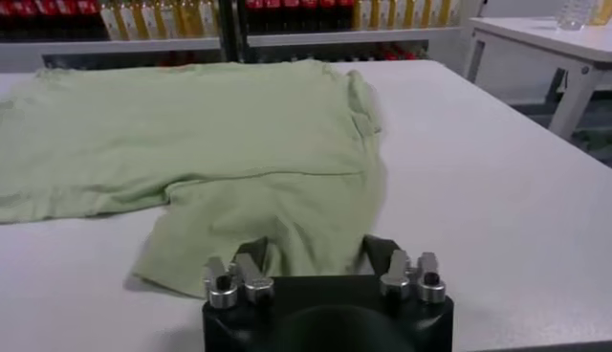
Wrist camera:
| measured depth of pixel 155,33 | 48 in. |
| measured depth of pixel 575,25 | 36 in. |
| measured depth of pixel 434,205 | 11 in. |
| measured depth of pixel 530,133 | 15 in. |
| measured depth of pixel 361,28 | 50 in. |
